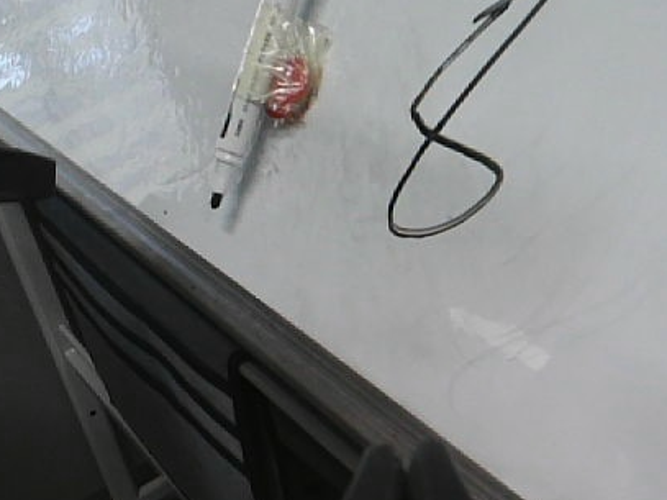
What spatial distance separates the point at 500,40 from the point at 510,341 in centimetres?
11.7

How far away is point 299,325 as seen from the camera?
0.341m

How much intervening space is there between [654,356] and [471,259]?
7.7 cm

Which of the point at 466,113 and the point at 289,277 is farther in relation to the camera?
the point at 289,277

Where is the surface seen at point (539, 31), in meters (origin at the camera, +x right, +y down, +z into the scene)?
(0.075, -0.079, 0.292)

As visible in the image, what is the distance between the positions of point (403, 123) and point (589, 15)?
0.279 ft

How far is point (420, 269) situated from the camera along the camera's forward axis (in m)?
0.303

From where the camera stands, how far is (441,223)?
30.1cm

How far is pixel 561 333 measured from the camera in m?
0.253

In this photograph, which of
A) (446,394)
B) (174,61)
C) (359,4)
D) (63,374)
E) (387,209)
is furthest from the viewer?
(63,374)

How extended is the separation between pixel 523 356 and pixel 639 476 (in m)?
0.054

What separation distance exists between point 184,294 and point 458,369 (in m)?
0.169

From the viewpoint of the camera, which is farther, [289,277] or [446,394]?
[289,277]

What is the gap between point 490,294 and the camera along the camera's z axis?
10.91 inches

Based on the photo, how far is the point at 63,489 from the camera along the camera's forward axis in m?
1.324

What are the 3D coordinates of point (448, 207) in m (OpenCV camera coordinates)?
(0.043, -0.016, 0.301)

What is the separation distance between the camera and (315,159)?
14.40 inches

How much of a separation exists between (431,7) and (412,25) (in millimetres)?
11

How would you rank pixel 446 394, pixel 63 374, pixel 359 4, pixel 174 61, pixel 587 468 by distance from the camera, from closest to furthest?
pixel 587 468, pixel 446 394, pixel 359 4, pixel 174 61, pixel 63 374

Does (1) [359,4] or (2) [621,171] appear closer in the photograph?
(2) [621,171]

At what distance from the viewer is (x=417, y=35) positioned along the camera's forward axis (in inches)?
13.32

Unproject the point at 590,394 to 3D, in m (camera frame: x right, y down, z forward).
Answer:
(0.080, 0.045, 0.242)

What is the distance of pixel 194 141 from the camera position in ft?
1.461
